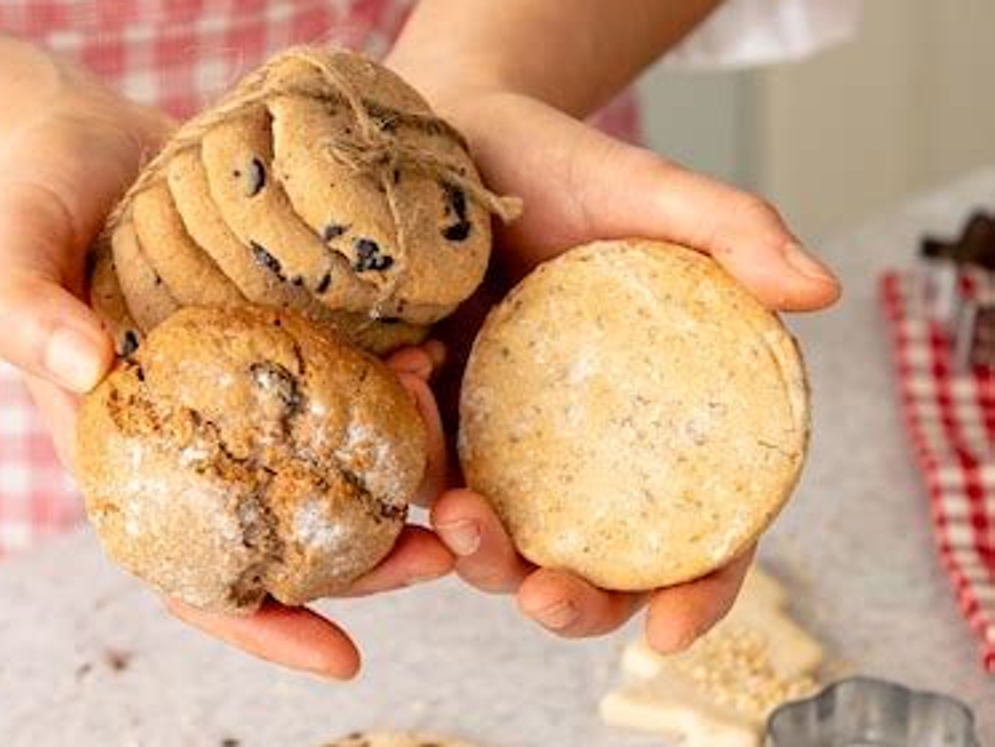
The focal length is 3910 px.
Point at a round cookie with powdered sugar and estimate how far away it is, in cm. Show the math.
Location: (249, 460)
Opposite edges: (76, 457), (425, 462)
Apparent size = sqrt((425 - 76)**2 + (462 - 457)**2) = 349 px
Actual size ~ 7.3 cm
Depth = focal length * actual size / apparent size = 3910 * 7.3 / 349 = 81.8 cm
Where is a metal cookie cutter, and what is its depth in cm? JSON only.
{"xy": [892, 732], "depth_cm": 93.5}
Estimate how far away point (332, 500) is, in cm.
81.1
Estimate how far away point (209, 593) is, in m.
0.82
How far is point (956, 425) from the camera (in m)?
1.07
